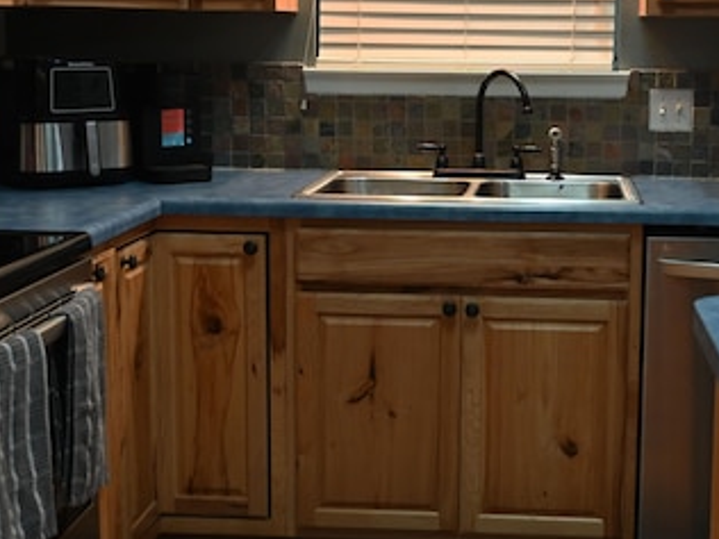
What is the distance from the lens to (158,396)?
2.87 m

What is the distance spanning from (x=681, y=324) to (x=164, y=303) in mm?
1188

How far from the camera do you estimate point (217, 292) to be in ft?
9.33

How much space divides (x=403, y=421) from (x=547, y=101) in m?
1.00

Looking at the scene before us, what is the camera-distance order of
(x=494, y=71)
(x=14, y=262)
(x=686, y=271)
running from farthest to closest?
(x=494, y=71), (x=686, y=271), (x=14, y=262)

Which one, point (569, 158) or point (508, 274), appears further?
point (569, 158)

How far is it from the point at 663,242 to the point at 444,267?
19.8 inches

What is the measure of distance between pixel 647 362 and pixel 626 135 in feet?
2.56

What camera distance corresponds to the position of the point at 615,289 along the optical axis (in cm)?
272

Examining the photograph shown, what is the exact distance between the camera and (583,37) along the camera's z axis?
3251 millimetres

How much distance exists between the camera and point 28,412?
1956mm

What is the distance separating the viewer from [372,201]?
2764 millimetres

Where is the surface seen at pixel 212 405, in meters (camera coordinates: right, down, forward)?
(-0.34, 0.32, 2.90)

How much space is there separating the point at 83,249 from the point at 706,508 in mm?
1525

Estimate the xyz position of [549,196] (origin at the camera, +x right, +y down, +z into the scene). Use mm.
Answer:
(511, -195, 3197)

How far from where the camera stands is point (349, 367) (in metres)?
2.85

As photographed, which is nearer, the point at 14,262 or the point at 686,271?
the point at 14,262

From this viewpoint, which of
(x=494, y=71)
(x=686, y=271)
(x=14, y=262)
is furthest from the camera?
(x=494, y=71)

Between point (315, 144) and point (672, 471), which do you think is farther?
point (315, 144)

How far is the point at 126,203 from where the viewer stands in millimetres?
2731

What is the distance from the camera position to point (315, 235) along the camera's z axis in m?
2.80

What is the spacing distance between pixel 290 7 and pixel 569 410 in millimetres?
1260

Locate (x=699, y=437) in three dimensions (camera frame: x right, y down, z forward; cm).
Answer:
(78, 39, 273)
